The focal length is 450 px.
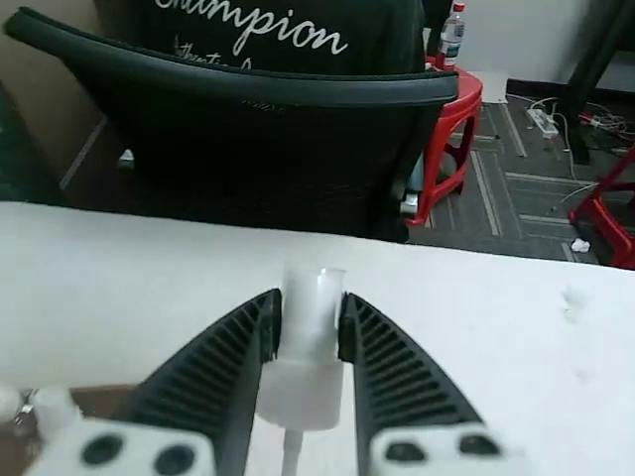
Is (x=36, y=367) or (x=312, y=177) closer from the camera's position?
(x=36, y=367)

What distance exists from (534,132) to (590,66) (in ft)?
1.88

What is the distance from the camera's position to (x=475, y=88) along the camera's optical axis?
1.62m

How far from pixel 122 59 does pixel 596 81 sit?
2.78 meters

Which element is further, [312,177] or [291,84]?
[312,177]

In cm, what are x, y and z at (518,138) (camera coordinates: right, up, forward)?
(99.3, 51.6, 231.5)

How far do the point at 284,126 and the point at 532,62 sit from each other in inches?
102.19

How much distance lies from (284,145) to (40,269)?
33.1cm

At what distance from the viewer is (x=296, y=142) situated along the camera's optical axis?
0.61m

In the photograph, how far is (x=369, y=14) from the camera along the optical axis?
2.246ft

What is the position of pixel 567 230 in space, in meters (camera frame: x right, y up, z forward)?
(1.007, 0.032, 1.876)

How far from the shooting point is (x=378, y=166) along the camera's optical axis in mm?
667

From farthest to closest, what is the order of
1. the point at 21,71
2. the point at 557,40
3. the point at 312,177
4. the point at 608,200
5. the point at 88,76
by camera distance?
the point at 557,40 → the point at 608,200 → the point at 21,71 → the point at 312,177 → the point at 88,76

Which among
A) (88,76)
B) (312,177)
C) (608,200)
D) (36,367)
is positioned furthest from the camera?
(608,200)

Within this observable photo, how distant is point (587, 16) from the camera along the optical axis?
7.964 feet

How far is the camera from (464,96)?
158.1cm

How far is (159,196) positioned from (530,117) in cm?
228.2

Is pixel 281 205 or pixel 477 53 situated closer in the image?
pixel 281 205

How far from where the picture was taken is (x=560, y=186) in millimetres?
2066

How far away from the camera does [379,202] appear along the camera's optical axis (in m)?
0.76

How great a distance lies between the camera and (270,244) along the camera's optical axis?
0.55 m

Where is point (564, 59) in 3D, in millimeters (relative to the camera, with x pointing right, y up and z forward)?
(1396, 1052, 2631)

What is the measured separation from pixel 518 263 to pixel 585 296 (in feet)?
0.27
